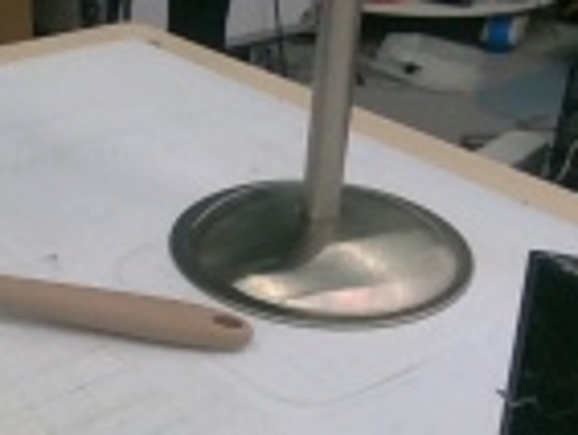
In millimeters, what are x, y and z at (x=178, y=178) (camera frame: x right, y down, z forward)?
(-66, -23, 530)

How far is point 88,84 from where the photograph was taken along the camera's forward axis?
66.4 cm

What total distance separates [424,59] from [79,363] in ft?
8.413

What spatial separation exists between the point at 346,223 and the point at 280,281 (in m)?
0.058

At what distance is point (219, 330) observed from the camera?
1.222ft

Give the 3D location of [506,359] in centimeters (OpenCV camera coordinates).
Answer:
(8.6, 5.9, 39.3)

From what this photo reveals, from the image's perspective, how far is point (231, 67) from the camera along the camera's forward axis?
0.718m

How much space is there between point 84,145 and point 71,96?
0.302 ft

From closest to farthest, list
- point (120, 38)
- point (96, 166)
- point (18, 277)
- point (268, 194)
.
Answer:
point (18, 277) < point (268, 194) < point (96, 166) < point (120, 38)

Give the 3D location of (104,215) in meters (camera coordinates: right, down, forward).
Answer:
(-0.101, -0.002, 0.480)

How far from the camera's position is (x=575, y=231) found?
509mm

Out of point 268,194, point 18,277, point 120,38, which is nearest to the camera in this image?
point 18,277

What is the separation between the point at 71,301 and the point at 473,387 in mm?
166

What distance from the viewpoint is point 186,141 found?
1.892 feet

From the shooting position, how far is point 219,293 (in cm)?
41.3

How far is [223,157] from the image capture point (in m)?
0.558

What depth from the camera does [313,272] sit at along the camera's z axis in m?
0.426

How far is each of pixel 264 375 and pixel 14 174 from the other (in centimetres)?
23.3

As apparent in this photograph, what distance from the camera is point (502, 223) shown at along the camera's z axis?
0.507m

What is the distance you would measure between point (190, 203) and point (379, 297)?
0.133 meters

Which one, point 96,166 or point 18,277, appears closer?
point 18,277
